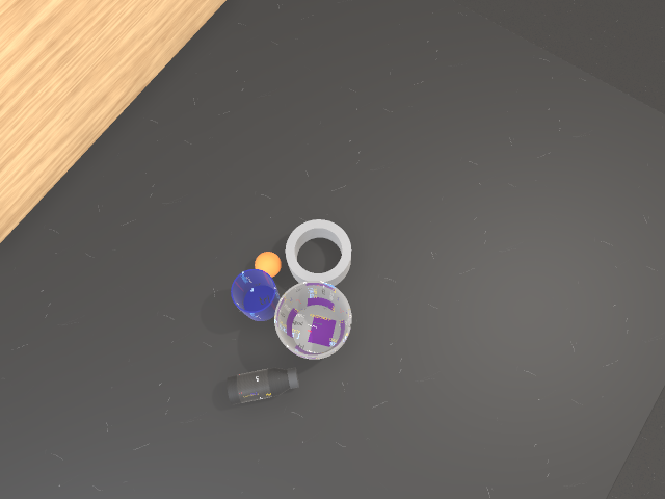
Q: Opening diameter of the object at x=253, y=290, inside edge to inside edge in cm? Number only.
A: 6.2
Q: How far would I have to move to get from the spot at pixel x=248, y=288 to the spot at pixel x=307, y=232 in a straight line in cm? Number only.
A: 13.2
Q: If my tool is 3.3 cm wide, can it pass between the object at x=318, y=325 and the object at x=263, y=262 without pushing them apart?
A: yes
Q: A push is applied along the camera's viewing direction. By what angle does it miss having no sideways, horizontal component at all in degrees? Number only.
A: 18
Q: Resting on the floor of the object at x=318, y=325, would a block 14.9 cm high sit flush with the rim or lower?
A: no
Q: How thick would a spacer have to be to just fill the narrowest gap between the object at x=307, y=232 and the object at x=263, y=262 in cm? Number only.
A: 1.1
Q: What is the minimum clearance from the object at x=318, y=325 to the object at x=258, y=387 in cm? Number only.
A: 2.0
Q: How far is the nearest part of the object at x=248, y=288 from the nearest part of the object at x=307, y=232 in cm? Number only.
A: 3.4
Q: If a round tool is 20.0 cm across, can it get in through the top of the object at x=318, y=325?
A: no
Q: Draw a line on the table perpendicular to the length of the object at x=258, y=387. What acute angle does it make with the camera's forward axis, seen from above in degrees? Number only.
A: 11
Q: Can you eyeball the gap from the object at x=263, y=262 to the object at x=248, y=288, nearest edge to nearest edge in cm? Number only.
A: 0.6
